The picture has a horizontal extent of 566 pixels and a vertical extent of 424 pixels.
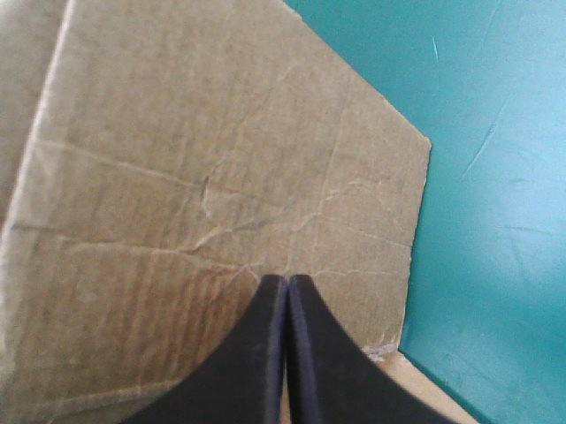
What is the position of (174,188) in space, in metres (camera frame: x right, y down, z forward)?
(-0.025, -0.001, 0.101)

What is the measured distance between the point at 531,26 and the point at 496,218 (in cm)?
8.9

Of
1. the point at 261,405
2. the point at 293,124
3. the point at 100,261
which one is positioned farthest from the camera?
the point at 293,124

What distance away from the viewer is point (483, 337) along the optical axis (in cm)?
19.7

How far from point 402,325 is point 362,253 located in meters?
0.07

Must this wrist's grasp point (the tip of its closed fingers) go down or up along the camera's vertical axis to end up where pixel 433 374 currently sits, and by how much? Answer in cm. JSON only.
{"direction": "down", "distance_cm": 5.4}

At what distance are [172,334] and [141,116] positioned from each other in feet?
0.17

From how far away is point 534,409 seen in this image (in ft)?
0.60

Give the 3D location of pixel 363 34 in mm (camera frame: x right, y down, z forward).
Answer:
(46, -91, 252)

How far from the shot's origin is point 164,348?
10.4cm

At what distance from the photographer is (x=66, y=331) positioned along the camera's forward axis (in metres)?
0.09

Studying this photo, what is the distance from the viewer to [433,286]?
212 millimetres

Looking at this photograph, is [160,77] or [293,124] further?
[293,124]

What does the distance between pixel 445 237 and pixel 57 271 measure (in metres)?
0.18

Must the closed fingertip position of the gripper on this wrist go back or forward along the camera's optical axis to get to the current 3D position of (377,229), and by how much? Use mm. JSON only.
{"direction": "forward", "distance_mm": 61}

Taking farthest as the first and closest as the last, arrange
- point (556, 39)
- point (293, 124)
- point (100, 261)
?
point (556, 39)
point (293, 124)
point (100, 261)

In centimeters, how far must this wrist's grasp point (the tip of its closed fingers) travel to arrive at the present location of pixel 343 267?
4.8

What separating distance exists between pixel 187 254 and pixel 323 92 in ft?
0.22

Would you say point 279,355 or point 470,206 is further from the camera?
point 470,206

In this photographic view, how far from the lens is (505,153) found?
0.661 feet

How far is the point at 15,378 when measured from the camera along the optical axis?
0.08 meters

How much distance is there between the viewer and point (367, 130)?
16.5 centimetres

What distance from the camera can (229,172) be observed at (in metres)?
0.11

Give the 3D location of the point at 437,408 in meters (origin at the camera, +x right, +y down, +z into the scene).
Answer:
(0.067, 0.094, 0.192)

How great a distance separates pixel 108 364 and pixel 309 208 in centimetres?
7.4

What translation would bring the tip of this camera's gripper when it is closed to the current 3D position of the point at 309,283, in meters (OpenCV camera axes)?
(0.006, -0.009, -0.011)

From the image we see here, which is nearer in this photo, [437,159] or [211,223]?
[211,223]
